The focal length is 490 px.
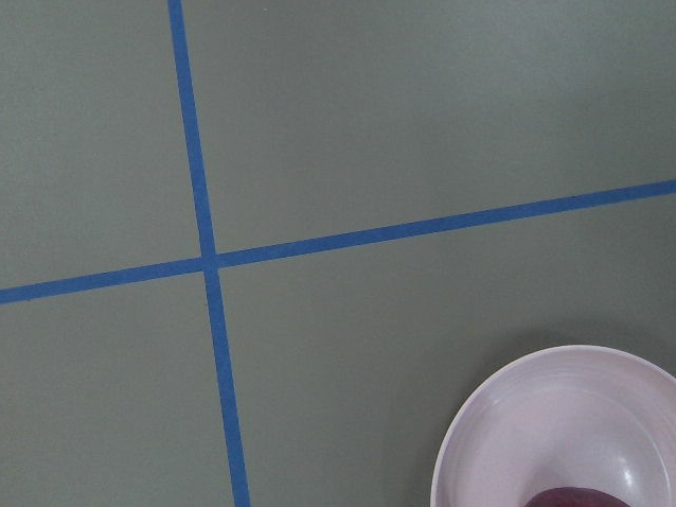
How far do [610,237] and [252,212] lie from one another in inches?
10.36

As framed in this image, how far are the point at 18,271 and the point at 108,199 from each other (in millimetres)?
78

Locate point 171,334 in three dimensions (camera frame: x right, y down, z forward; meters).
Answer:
(-0.115, 0.056, 0.339)

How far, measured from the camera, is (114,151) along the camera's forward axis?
14.12 inches

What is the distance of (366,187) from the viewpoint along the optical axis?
36.1 centimetres

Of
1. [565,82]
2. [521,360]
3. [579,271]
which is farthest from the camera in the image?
[565,82]

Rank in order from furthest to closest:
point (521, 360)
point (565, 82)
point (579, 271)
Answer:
1. point (565, 82)
2. point (579, 271)
3. point (521, 360)

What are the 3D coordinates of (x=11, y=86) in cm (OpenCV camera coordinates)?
(-24.3, -12.4, 36.4)

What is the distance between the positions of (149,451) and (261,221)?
17.3cm

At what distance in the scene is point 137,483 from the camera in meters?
0.324

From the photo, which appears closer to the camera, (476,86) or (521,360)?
(521,360)

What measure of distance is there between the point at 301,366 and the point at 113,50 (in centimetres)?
27.4

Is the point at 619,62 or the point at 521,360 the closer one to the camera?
the point at 521,360

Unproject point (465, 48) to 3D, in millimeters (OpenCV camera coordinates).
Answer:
(99, -159, 381)

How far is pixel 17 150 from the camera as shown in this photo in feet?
1.169

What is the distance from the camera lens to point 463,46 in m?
0.382

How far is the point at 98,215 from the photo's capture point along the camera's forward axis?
13.81 inches

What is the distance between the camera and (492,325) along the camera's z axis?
34.9 centimetres

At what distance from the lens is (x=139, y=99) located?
366mm

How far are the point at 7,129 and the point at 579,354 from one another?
1.420 feet

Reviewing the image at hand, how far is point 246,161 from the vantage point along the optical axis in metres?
0.361

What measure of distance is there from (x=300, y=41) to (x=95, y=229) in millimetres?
206

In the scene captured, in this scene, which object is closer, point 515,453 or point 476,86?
point 515,453
